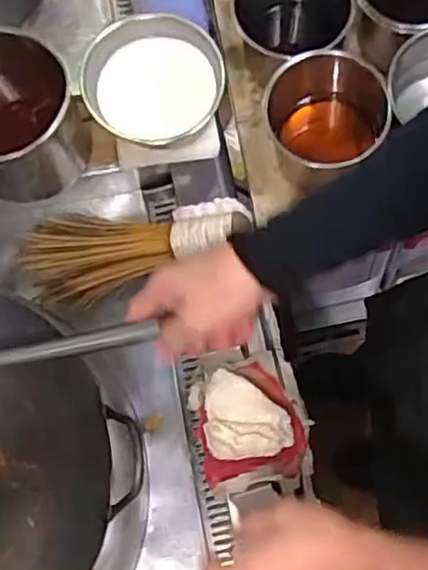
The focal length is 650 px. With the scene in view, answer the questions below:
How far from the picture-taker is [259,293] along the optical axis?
0.526 m

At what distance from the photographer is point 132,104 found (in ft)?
3.122

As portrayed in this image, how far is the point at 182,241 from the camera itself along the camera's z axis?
0.791m

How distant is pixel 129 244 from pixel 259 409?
26.5cm

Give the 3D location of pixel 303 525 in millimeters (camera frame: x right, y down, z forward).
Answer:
(76, 205, 526)

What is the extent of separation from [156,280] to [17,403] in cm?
28.6

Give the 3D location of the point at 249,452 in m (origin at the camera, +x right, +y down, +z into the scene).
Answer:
(0.041, 0.187, 0.701)

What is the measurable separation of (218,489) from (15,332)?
280mm

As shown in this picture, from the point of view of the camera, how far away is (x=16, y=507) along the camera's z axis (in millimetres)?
751

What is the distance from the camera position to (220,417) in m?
0.724

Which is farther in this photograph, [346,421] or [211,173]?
[346,421]

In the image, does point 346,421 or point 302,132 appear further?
point 346,421

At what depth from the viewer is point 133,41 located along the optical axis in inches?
34.79

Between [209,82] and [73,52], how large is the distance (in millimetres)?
224

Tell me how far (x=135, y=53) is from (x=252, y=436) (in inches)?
20.31

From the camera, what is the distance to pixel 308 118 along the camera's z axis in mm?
917

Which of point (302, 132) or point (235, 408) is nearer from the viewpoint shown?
point (235, 408)

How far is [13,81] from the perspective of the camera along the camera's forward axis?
2.914 ft

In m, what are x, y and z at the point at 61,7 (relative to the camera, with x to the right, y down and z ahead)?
(-0.213, -0.398, 1.062)

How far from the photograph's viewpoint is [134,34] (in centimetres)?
87.7

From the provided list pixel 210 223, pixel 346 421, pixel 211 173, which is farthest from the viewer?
pixel 346 421

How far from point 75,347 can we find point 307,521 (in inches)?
10.45

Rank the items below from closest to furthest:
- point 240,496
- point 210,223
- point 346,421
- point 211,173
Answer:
point 240,496 → point 210,223 → point 211,173 → point 346,421
